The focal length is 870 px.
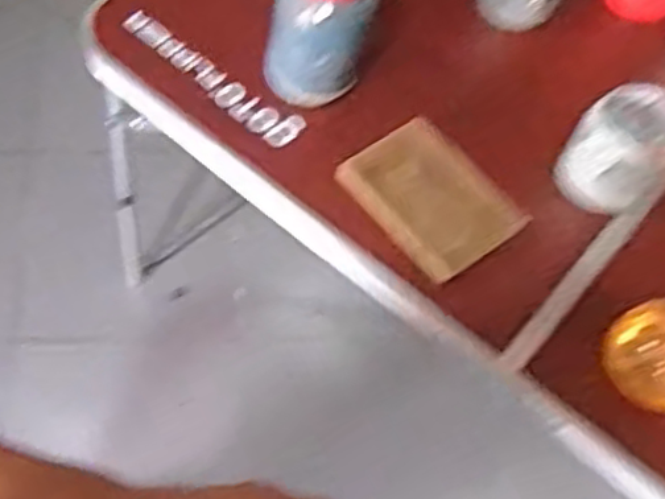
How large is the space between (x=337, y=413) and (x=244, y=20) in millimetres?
772

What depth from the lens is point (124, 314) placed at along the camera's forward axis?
1.55 m

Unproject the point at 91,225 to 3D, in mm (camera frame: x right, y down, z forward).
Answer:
(-452, -43, 1592)

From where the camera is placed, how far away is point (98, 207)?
1.60 m

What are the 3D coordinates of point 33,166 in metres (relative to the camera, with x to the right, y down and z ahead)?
(-0.582, -0.158, 1.619)

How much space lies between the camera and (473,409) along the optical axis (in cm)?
157.0

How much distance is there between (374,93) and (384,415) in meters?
0.79

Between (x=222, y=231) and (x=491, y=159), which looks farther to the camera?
(x=222, y=231)

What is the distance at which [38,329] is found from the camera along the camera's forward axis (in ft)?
4.96

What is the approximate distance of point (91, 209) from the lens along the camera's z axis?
1.60 metres

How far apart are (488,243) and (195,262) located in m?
0.81

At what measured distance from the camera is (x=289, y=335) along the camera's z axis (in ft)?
5.18

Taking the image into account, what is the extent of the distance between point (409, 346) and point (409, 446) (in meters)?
0.17

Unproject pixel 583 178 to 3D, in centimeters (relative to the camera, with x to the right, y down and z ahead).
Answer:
(22.9, -7.1, 90.1)

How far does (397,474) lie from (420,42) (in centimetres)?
84.1

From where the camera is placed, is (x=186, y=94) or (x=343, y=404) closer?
(x=186, y=94)

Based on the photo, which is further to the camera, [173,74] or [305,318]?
[305,318]

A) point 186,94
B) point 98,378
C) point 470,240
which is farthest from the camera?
point 98,378

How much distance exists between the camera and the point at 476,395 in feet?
5.14

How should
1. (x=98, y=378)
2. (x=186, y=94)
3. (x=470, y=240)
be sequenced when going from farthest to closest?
(x=98, y=378) → (x=186, y=94) → (x=470, y=240)

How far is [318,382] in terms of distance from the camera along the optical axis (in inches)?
62.85

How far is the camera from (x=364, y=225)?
89.8 centimetres

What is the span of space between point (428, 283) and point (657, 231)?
1.312 feet
